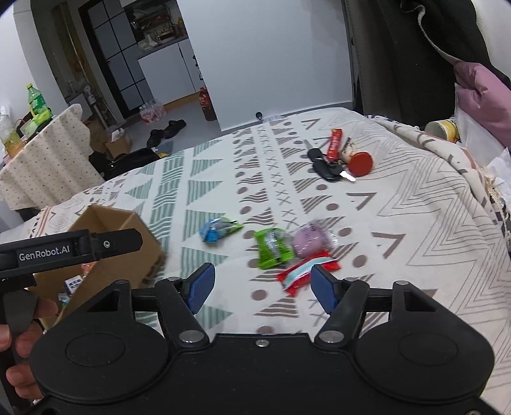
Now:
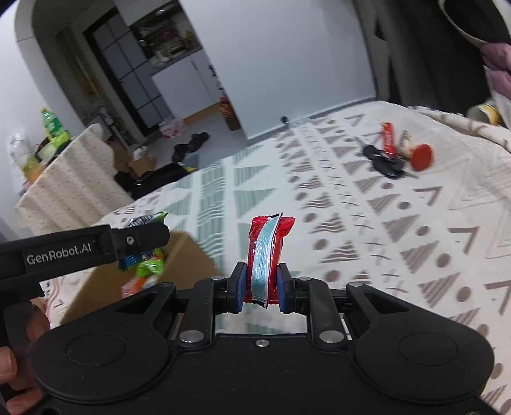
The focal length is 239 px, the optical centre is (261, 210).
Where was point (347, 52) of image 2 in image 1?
[329, 56]
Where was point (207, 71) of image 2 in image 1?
[192, 60]
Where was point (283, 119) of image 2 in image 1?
[258, 115]
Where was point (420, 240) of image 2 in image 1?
[340, 240]
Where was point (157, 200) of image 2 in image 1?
[123, 183]
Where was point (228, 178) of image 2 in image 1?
[186, 168]
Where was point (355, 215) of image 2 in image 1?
[285, 211]
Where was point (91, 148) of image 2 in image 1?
[70, 127]
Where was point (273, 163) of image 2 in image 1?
[227, 158]
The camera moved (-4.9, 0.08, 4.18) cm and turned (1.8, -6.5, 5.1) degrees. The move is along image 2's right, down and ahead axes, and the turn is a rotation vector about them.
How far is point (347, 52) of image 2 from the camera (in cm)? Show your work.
In image 1: (329, 56)
Lens distortion: too large to triangulate
Depth by eye ≈ 114.8 cm
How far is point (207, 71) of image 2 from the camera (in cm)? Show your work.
In image 1: (192, 60)
Lens distortion: too large to triangulate
Depth by eye ≈ 217.5 cm
